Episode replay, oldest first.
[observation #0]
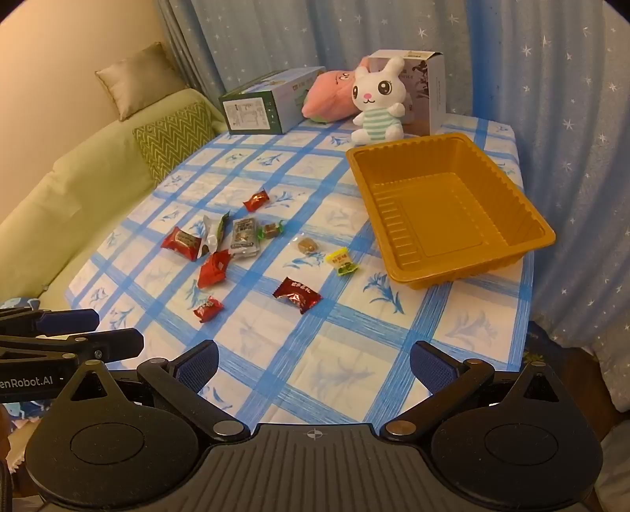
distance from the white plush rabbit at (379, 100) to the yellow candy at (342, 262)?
34.8 centimeters
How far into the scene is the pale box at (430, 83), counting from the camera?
47.2 centimeters
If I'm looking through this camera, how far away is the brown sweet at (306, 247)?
41.1 centimeters
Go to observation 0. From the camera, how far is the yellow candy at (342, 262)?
37.7 centimeters
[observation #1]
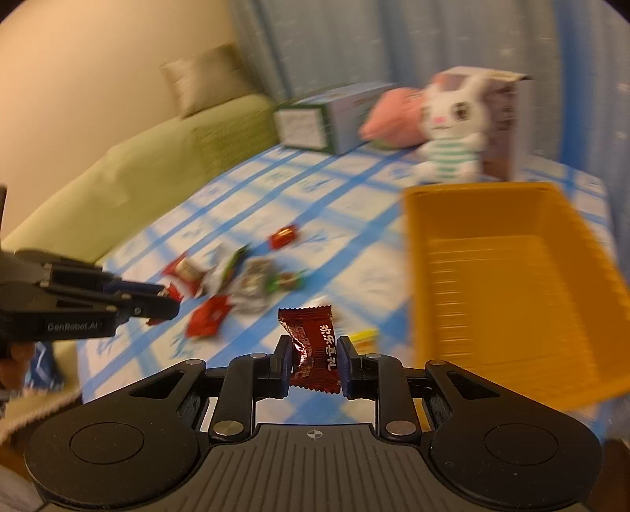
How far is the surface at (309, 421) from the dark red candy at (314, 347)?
12.7 centimeters
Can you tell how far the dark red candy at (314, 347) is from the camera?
14.2 centimeters
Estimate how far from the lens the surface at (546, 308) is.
23.5 centimeters
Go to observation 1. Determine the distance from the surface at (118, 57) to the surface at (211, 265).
164.9 centimeters
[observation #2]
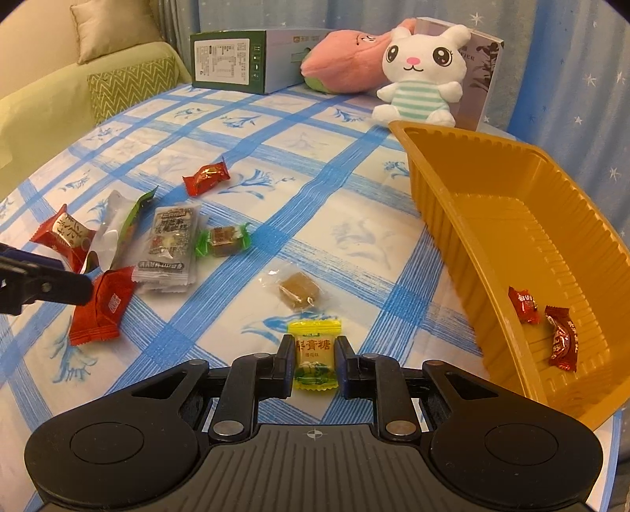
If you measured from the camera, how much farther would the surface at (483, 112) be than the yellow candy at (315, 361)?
22.1 centimeters
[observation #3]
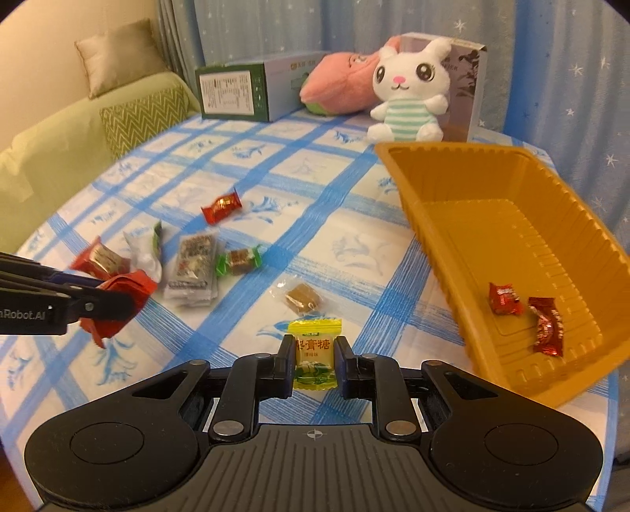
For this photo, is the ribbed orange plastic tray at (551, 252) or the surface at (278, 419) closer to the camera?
the surface at (278, 419)
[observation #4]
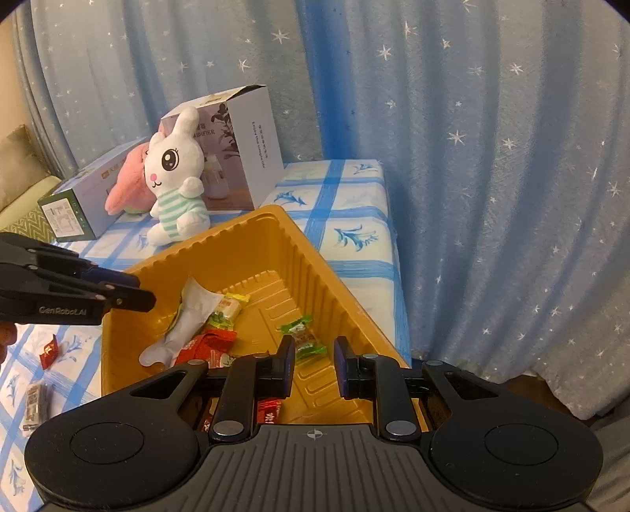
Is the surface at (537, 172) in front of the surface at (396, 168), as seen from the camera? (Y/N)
Y
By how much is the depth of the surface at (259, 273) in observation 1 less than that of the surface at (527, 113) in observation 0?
15.2 centimeters
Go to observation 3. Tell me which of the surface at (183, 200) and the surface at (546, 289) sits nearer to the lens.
the surface at (546, 289)
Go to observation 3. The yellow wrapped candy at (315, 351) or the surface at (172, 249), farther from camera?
the surface at (172, 249)
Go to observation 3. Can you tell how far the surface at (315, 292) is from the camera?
23.1 centimeters
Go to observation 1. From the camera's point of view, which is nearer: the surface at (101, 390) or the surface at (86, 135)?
the surface at (101, 390)
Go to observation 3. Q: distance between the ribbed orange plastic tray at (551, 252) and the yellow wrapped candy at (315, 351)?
29.0 centimeters
